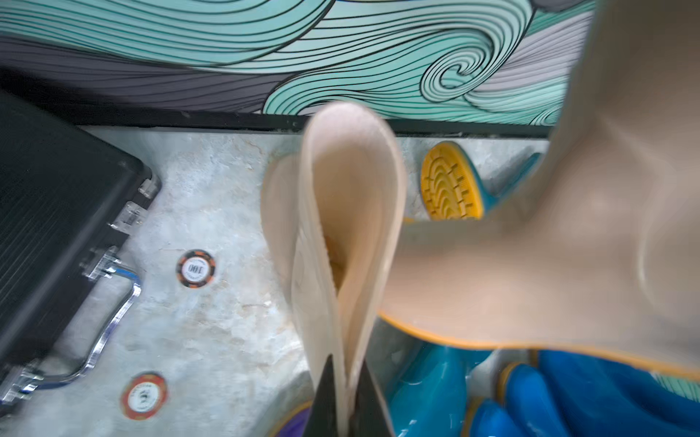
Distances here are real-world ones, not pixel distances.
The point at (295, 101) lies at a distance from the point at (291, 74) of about 5cm.
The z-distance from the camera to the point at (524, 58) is 35cm.
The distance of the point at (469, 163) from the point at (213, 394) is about 41cm.
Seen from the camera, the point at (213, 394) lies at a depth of 27cm.
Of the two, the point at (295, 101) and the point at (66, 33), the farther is the point at (295, 101).
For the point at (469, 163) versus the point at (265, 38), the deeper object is the point at (469, 163).
